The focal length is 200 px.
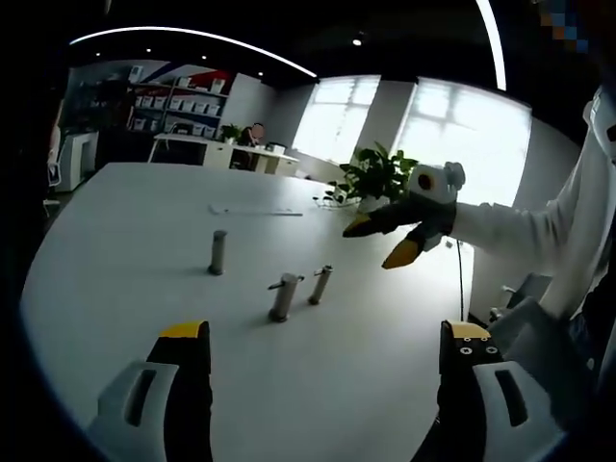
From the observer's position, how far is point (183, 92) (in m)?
3.118

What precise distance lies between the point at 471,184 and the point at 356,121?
2.134 m

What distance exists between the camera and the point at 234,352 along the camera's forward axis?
0.574 feet

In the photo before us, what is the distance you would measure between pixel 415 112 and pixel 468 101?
836 millimetres

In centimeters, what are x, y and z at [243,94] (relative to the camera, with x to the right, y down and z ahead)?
(-203.5, -365.6, 412.3)

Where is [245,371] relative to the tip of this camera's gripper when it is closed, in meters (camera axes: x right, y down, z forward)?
(-0.079, 0.078, 0.045)

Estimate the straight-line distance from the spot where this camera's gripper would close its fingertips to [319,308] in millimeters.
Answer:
182

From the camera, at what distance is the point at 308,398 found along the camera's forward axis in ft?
0.505

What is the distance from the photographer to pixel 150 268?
0.217 metres

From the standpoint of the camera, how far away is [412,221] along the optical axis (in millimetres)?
290

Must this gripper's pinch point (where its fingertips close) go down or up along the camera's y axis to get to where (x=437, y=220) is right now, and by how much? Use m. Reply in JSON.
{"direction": "up", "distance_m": 0.078}

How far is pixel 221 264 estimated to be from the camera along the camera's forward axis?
0.273 m

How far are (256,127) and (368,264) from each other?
3.845m

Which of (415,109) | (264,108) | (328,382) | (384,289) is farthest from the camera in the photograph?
(264,108)

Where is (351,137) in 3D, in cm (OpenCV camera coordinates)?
(52.3, -166.4, 317.2)

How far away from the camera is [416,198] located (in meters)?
0.288

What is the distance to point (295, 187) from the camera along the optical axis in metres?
1.046

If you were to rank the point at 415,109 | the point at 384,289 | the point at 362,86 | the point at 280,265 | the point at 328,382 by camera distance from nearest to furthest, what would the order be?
the point at 328,382, the point at 280,265, the point at 384,289, the point at 415,109, the point at 362,86

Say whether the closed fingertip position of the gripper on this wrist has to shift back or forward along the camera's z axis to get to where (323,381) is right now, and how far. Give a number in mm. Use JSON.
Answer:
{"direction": "forward", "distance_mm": 63}

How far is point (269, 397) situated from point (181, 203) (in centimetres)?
48.0

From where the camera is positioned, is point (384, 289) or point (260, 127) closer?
point (384, 289)

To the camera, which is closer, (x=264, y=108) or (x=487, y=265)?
(x=487, y=265)

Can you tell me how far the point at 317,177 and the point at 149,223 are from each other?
354.0 centimetres

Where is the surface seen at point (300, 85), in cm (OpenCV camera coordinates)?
(-50.3, -371.6, 406.0)

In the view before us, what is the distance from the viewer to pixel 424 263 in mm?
641

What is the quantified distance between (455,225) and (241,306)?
13.45 inches

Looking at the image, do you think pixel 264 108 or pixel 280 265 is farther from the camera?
pixel 264 108
